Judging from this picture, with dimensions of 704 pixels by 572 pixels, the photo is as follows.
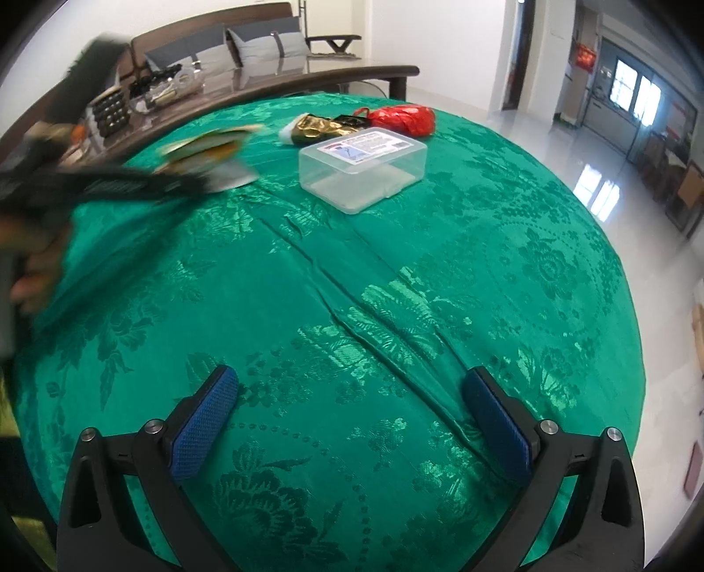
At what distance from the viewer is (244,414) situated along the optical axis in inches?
4.06

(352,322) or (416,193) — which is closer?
(352,322)

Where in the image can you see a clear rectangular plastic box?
[363, 169]

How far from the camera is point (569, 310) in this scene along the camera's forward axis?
129 mm

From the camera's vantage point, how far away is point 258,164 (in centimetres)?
23.5

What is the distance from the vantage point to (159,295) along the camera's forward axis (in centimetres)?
14.2

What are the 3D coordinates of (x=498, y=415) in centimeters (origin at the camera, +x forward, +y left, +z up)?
(7.6, -5.1, -4.3)

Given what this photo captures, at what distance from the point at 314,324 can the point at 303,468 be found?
66 mm

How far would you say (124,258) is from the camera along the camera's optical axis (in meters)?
0.165

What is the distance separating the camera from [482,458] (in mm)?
83

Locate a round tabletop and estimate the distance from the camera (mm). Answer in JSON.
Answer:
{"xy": [440, 246], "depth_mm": 161}

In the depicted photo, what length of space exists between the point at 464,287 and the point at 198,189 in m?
0.211

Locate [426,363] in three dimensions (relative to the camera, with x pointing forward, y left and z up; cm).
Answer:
(11.1, -3.3, -3.1)

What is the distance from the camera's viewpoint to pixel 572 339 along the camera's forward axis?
116 mm

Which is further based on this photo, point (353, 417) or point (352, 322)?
point (352, 322)

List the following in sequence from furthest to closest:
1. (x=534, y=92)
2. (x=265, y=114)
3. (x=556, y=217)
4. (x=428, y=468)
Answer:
(x=534, y=92) > (x=265, y=114) > (x=556, y=217) > (x=428, y=468)

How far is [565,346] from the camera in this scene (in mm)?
114

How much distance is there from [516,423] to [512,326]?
0.227 ft

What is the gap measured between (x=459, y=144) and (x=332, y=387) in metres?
0.303
